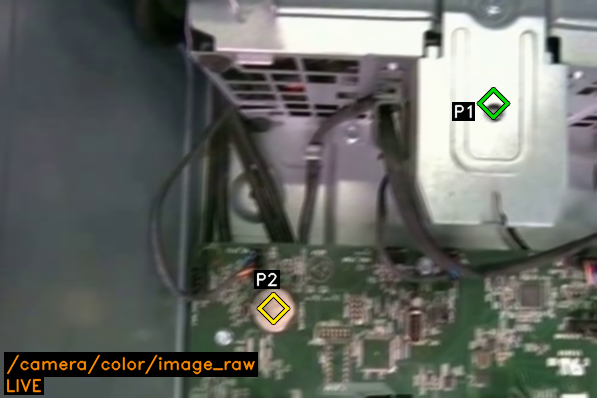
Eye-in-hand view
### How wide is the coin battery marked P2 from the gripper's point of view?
2.0cm

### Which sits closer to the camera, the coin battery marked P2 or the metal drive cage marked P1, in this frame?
the metal drive cage

